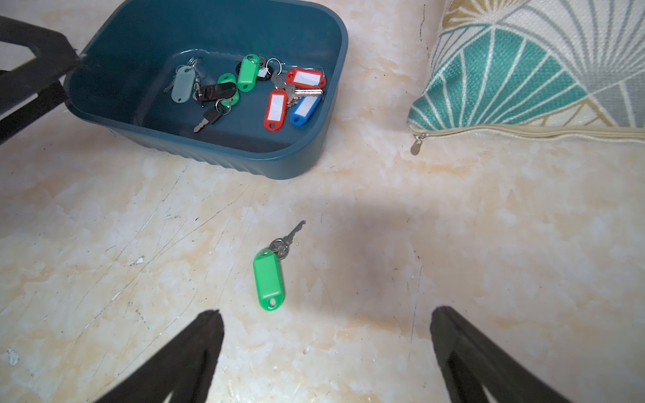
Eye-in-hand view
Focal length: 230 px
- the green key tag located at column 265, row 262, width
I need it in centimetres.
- 2.3 centimetres.
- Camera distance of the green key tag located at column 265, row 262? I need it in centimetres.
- 20.4 centimetres.
